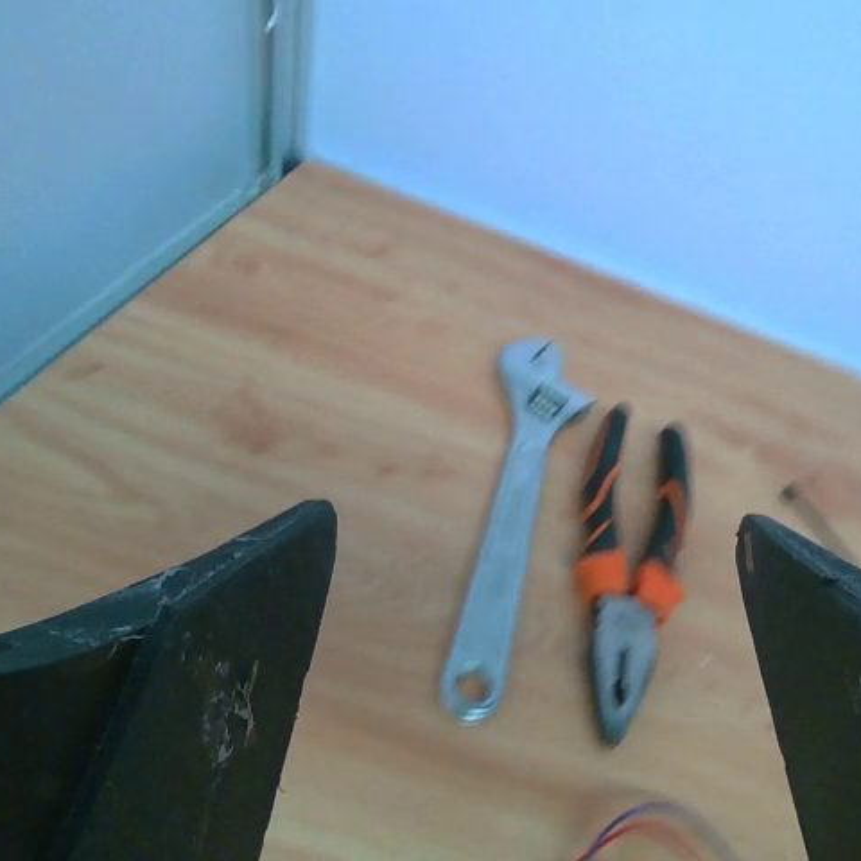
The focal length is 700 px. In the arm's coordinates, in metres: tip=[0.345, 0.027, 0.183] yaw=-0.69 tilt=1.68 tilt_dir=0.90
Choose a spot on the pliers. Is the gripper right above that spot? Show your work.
Pliers: pixel (630, 608)
Going straight down, the gripper lands at: (424, 799)
Error right in the image ≈ 0.084 m
Error up in the image ≈ 0.089 m
Image right, in the arm's axes = (cos(yaw), sin(yaw)) = (cos(-0.69), sin(-0.69)) = (0.771, -0.637)
Image up, in the arm's axes = (-sin(yaw), cos(yaw)) = (0.637, 0.771)
Move = error right × image right + error up × image up = 0.084 × (0.771, -0.637) + 0.089 × (0.637, 0.771) = (0.121, 0.015) m
New position = tip + move = (0.345, 0.027) + (0.121, 0.015) = (0.466, 0.042) m
Distance to move = √(0.121² + 0.015²) = 0.122 m
Lined up (within 0.02 m)? 0.122 ≥ 0.02, so no
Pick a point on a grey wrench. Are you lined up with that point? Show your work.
Grey wrench: pixel (544, 402)
Going straight down, the gripper lands at: (424, 799)
Error right in the image ≈ 0.040 m
Error up in the image ≈ 0.222 m
Image right, in the arm's axes = (cos(yaw), sin(yaw)) = (cos(-0.69), sin(-0.69)) = (0.771, -0.637)
Image up, in the arm's axes = (-sin(yaw), cos(yaw)) = (0.637, 0.771)
Move = error right × image right + error up × image up = 0.040 × (0.771, -0.637) + 0.222 × (0.637, 0.771) = (0.172, 0.146) m
New position = tip + move = (0.345, 0.027) + (0.172, 0.146) = (0.517, 0.173) m
Distance to move = √(0.172² + 0.146²) = 0.226 m
Lined up (within 0.02 m)? 0.226 ≥ 0.02, so no
